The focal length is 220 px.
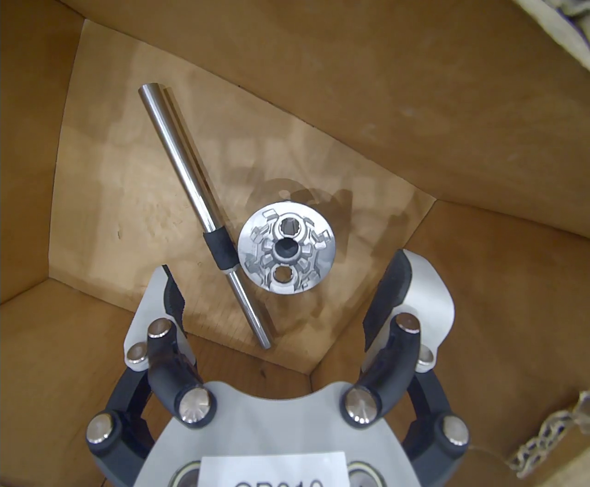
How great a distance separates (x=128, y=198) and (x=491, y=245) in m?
0.250

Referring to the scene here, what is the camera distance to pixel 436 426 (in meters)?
0.063

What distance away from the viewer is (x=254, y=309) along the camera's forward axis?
0.651 feet

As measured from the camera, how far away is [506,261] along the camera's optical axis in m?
0.112

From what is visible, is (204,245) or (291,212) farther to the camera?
(204,245)

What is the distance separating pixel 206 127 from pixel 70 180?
11.6cm

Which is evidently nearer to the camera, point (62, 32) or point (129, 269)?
point (62, 32)

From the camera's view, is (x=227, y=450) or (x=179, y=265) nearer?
(x=227, y=450)

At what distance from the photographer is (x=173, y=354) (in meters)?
0.073

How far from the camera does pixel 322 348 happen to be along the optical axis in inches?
8.98

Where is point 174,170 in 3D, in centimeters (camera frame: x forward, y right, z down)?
(15.6, -7.8, -4.9)

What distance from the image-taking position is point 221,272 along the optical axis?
196mm

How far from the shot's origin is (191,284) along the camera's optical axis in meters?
0.200

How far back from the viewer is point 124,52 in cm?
13.6

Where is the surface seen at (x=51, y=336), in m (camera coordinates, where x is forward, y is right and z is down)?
(0.165, -0.184, 0.075)

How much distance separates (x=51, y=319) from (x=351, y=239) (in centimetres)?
25.7

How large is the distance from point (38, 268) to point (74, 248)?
0.139 feet
